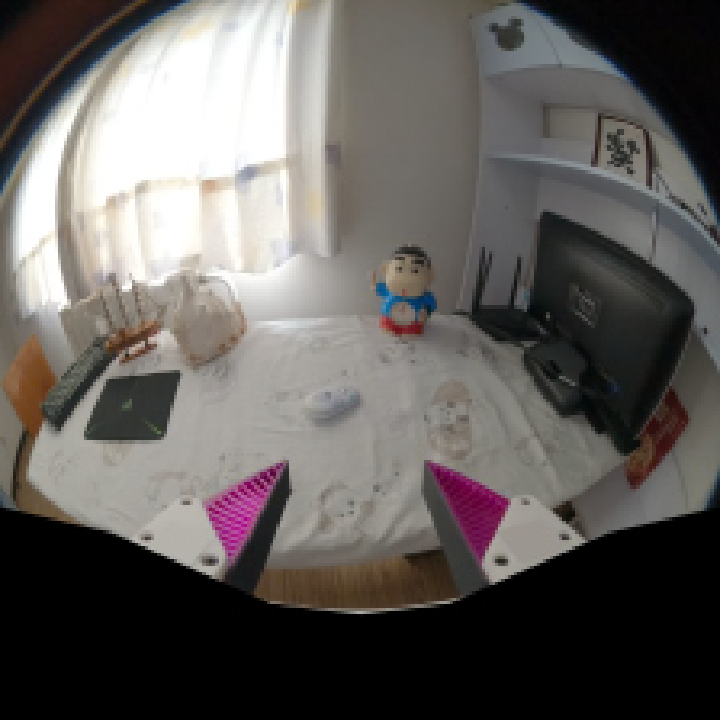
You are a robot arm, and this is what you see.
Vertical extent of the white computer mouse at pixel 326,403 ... 0.02 m
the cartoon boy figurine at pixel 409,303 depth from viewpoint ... 0.66 m
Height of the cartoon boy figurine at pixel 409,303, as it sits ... 0.21 m
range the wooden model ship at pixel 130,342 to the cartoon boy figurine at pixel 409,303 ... 0.73 m
